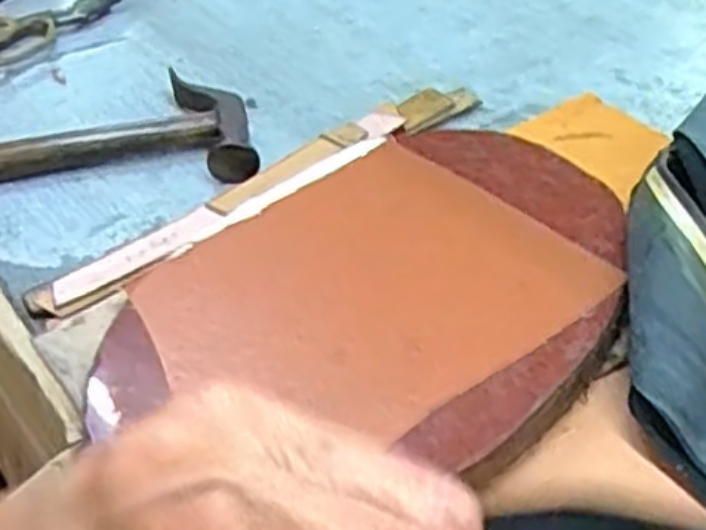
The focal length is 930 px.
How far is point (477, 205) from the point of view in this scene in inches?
20.23

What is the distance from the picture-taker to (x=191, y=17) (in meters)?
0.74

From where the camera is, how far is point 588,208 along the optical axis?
51.2 centimetres

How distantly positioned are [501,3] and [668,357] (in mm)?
422

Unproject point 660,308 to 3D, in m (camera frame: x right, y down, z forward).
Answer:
(0.140, 0.019, 0.426)

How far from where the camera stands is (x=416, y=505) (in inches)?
6.10

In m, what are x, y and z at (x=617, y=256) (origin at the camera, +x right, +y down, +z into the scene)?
(0.135, -0.005, 0.475)

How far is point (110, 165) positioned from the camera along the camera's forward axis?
586 mm

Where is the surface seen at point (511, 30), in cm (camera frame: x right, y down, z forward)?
(12.6, -18.7, 72.3)

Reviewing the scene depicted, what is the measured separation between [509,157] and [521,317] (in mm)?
135

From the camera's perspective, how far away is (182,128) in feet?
1.95

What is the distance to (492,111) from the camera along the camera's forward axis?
63.4 cm

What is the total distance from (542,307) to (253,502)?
325 millimetres

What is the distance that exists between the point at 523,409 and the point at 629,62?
37.3 cm

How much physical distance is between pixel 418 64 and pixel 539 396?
1.142 ft

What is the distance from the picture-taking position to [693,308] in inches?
16.47

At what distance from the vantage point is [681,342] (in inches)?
16.44
